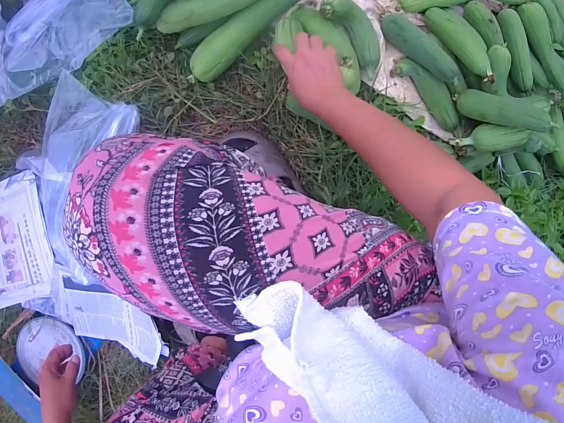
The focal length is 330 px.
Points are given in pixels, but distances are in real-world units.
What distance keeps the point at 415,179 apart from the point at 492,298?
0.588 feet

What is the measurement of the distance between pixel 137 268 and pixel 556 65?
0.75 meters

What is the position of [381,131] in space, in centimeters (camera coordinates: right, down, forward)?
(11.4, -9.3, 36.2)

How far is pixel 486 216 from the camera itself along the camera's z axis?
9.27 inches

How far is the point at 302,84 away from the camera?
43.8 cm

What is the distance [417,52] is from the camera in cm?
48.0

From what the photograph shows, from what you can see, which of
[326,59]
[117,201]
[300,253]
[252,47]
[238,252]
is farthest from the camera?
[252,47]

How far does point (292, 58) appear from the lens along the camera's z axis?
445 mm

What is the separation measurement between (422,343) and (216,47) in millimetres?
542

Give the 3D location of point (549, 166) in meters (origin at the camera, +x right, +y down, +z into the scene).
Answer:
(0.641, -0.107, 0.598)

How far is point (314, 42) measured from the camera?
0.45m

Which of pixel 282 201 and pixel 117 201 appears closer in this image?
pixel 117 201

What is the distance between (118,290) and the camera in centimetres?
20.5

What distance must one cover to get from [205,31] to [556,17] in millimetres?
706

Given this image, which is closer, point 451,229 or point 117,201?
point 117,201

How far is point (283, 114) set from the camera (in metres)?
0.60

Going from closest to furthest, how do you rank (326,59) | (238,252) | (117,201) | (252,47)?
1. (117,201)
2. (238,252)
3. (326,59)
4. (252,47)

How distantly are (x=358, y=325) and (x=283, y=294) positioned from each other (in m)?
0.06

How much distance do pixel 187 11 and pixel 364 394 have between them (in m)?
0.57

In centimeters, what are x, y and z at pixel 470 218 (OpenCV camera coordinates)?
(15.6, 0.7, 24.4)

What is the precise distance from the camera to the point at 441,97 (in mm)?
523

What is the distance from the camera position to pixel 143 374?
70.9 cm
